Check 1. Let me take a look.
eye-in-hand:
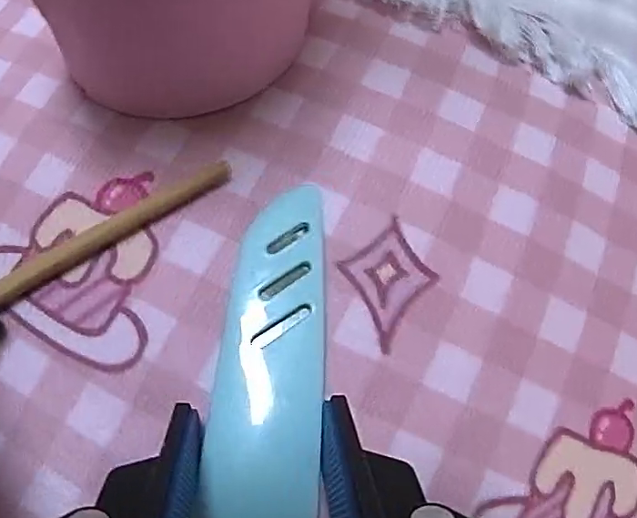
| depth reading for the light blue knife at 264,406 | 121 mm |
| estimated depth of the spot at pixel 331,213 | 147 mm |
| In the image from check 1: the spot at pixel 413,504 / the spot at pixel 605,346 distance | 82 mm |
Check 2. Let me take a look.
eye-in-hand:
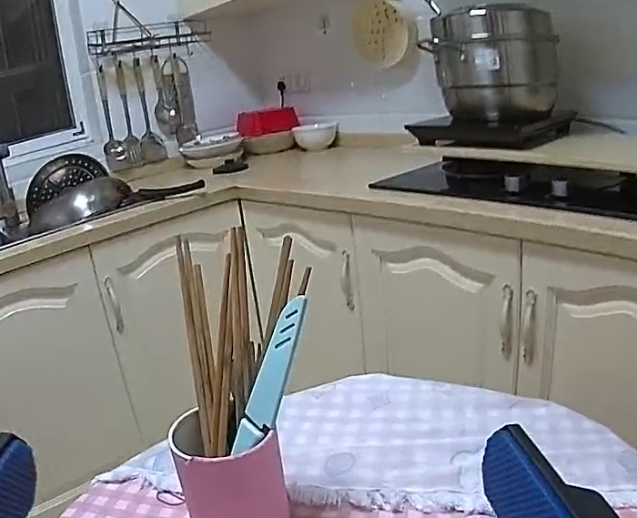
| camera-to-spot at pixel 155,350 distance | 1388 mm |
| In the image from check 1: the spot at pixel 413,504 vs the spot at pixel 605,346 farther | The spot at pixel 605,346 |
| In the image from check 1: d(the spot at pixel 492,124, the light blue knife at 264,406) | 105 mm |
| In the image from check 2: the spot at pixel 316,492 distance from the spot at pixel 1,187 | 1402 mm |
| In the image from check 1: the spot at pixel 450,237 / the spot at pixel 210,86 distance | 76 mm |
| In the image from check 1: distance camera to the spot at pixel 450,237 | 147 mm |
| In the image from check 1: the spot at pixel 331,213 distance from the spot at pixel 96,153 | 69 mm |
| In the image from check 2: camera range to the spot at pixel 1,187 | 1440 mm |
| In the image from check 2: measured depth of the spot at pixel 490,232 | 953 mm |
